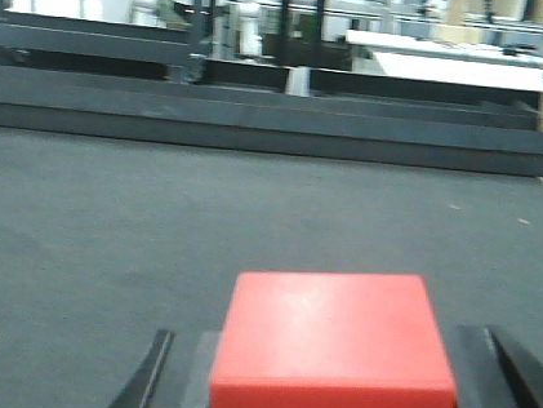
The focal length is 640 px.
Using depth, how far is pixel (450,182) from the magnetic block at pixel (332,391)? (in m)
Close to 0.926 m.
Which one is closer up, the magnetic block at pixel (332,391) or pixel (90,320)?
The magnetic block at pixel (332,391) is nearer.
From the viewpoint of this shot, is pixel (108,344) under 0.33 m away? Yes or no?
no
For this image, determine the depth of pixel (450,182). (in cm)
It's 97.2 cm away.
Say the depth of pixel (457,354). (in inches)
4.1 in or so.
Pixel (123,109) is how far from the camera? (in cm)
I'd estimate 107.0 cm.
